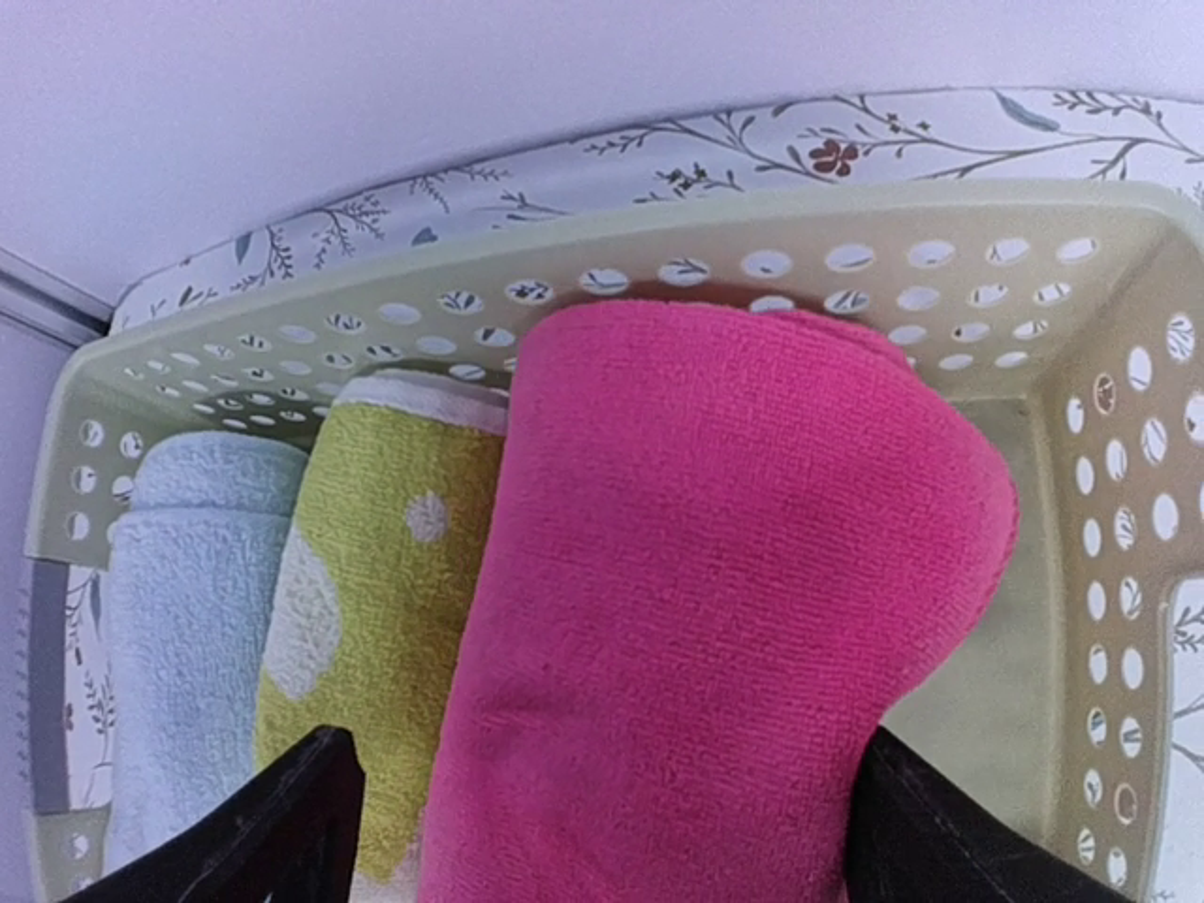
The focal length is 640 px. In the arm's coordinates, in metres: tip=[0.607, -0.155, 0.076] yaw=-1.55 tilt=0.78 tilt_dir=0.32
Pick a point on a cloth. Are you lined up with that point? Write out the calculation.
Cloth: pixel (198, 540)
Where the gripper would land, going straight down: (598, 767)
Error right in the picture ~ -0.108 m
Error up in the picture ~ 0.039 m
Picture right, in the arm's axes = (cos(yaw), sin(yaw)) = (cos(-1.55), sin(-1.55)) = (0.021, -1.000)
Picture up, in the arm's axes = (-sin(yaw), cos(yaw)) = (1.000, 0.021)
Move = error right * picture right + error up * picture up = -0.108 * (0.021, -1.000) + 0.039 * (1.000, 0.021) = (0.037, 0.109) m
New position = tip + move = (0.607, -0.155) + (0.037, 0.109) = (0.644, -0.046) m
Distance to move = sqrt(0.037**2 + 0.109**2) = 0.115 m
Lined up (within 0.02 m)? 0.115 >= 0.02, so no
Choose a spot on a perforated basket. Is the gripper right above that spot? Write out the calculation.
Perforated basket: pixel (1039, 300)
Where the gripper would land, going straight down: (598, 767)
Error right in the picture ~ 0.087 m
Error up in the picture ~ 0.080 m
Picture right, in the arm's axes = (cos(yaw), sin(yaw)) = (cos(-1.55), sin(-1.55)) = (0.021, -1.000)
Picture up, in the arm's axes = (-sin(yaw), cos(yaw)) = (1.000, 0.021)
Move = error right * picture right + error up * picture up = 0.087 * (0.021, -1.000) + 0.080 * (1.000, 0.021) = (0.082, -0.085) m
New position = tip + move = (0.607, -0.155) + (0.082, -0.085) = (0.689, -0.240) m
Distance to move = sqrt(0.082**2 + (-0.085)**2) = 0.118 m
Lined up (within 0.02 m)? 0.118 >= 0.02, so no
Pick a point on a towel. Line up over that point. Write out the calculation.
Towel: pixel (755, 531)
Where the gripper would land, going straight down: (598, 767)
Error right in the picture ~ 0.026 m
Error up in the picture ~ 0.036 m
Picture right, in the arm's axes = (cos(yaw), sin(yaw)) = (cos(-1.55), sin(-1.55)) = (0.021, -1.000)
Picture up, in the arm's axes = (-sin(yaw), cos(yaw)) = (1.000, 0.021)
Move = error right * picture right + error up * picture up = 0.026 * (0.021, -1.000) + 0.036 * (1.000, 0.021) = (0.037, -0.025) m
New position = tip + move = (0.607, -0.155) + (0.037, -0.025) = (0.644, -0.180) m
Distance to move = sqrt(0.037**2 + (-0.025)**2) = 0.045 m
Already lined up (within 0.02 m)? 0.045 >= 0.02, so no
